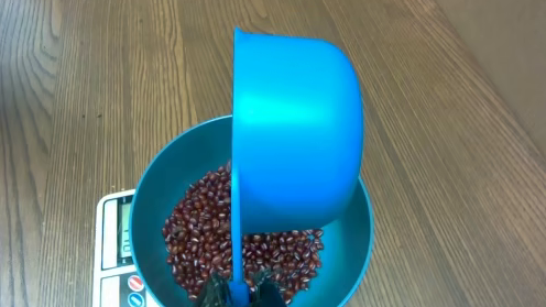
Find the distance between the white scale seen at [121, 271] and the camera.
=> about 299 mm
closer one? the blue bowl seen at [352, 256] / the spot at [324, 2]
=> the blue bowl seen at [352, 256]
Estimate, in the real 3D scene, the distance from the blue bowl seen at [352, 256] to the white scale seen at [121, 271].
=> about 195 mm
Roughly how far is the spot at [515, 185] from the spot at [448, 127] in the actual scene?
=> about 91 mm
Tell me if the spot at [359, 205] is nearer to the camera than 200 mm. Yes or no?
=> no
